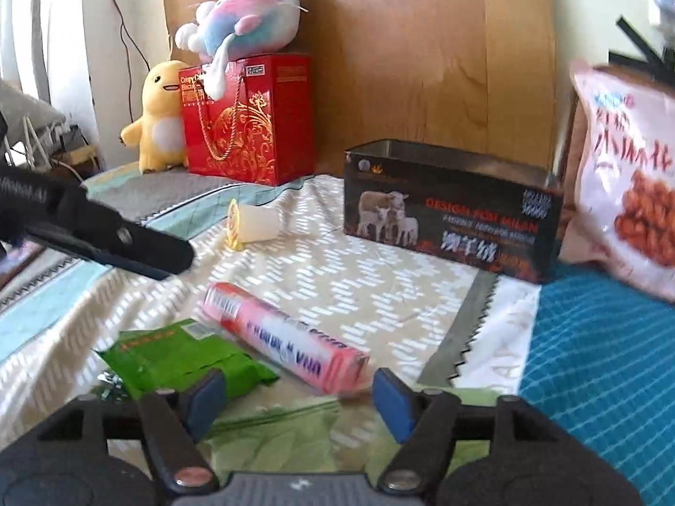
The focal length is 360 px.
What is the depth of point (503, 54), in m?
0.30
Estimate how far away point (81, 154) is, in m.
0.72
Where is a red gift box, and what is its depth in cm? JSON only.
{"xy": [249, 119], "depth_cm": 47.2}
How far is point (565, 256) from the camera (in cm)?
28.1
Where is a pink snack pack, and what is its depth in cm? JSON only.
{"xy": [283, 338], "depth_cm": 19.0}
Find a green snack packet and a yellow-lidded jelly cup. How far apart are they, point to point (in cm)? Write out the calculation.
Green snack packet: pixel (183, 357), depth: about 17.8 cm
Yellow-lidded jelly cup: pixel (254, 222), depth: about 32.7 cm
Offset across the image: about 10.1 cm
Depth offset = 32.7 - 17.8 = 14.9 cm
Straight-line distance = sqrt(offset across the image^2 + depth offset^2) = sqrt(10.1^2 + 14.9^2) = 18.0 cm
